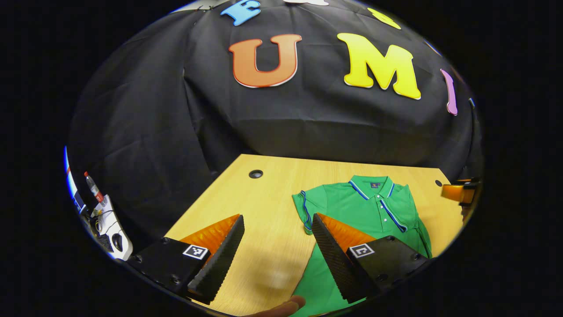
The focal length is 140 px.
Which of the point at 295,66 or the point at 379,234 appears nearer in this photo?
the point at 379,234

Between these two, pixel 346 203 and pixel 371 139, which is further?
pixel 371 139

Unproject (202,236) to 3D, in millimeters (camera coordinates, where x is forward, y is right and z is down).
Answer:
(87, -64, 71)

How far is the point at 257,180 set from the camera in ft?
1.558

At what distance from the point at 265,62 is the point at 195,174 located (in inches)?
26.77

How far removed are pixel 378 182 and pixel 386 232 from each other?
214 mm

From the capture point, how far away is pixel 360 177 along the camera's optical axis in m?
0.426

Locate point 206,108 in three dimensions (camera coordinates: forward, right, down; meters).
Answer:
(0.543, -0.341, -0.275)

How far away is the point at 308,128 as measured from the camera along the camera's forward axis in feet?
1.656

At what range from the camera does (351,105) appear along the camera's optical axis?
1.347ft

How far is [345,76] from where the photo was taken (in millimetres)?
367

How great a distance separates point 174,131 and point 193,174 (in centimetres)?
27.4

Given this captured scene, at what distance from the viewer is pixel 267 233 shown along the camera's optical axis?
28.7cm

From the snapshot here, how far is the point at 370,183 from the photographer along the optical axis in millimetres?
390

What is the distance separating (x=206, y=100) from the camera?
0.514 m

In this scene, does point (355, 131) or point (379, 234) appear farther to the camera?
point (355, 131)

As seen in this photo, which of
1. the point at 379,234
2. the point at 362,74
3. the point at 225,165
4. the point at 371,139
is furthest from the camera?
the point at 225,165

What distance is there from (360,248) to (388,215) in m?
0.323

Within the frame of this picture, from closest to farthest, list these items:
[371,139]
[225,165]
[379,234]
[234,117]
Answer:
[379,234], [371,139], [234,117], [225,165]

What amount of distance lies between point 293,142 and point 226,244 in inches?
19.78

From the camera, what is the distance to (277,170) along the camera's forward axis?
0.519 meters

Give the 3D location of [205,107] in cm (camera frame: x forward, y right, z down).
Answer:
(53.9, -34.2, -27.9)

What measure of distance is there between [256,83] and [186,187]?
2.134 ft
